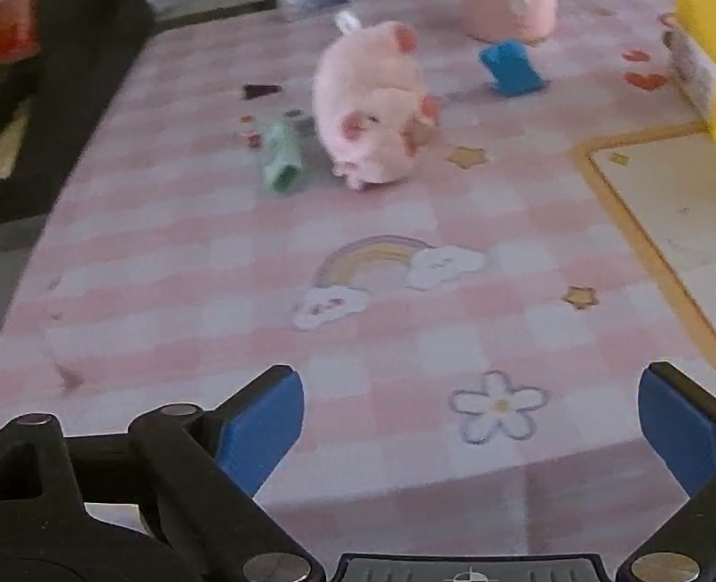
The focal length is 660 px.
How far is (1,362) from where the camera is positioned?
0.343 metres

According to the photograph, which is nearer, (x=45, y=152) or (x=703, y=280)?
(x=703, y=280)

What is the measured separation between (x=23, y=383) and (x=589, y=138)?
0.382 m

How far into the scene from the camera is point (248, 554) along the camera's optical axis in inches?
2.72

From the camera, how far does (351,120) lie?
0.379 metres

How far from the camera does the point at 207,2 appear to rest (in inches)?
29.63

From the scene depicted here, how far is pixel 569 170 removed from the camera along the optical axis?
0.395 meters

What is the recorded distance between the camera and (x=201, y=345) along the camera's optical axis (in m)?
0.332

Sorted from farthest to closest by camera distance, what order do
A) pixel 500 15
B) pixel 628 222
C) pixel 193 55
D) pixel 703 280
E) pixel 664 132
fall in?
pixel 193 55 > pixel 500 15 > pixel 664 132 > pixel 628 222 > pixel 703 280

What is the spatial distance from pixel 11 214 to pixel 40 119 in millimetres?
87

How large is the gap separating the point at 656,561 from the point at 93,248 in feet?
1.333

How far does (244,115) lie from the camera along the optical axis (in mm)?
510

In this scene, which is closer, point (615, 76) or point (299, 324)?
point (299, 324)

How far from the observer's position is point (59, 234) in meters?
0.427

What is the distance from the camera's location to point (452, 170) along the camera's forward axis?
1.353 feet

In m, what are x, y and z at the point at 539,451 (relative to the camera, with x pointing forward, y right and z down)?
(0.257, 0.072, 0.066)

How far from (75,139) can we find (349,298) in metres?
0.314

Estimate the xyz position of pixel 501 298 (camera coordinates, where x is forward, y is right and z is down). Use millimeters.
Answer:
(324, 71, 4)

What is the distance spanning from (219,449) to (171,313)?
0.846 feet

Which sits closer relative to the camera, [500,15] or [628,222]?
[628,222]

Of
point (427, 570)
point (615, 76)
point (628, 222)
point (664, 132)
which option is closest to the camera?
point (427, 570)

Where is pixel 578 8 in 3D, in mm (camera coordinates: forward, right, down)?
(597, 217, -283)

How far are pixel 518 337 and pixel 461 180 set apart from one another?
0.438 feet
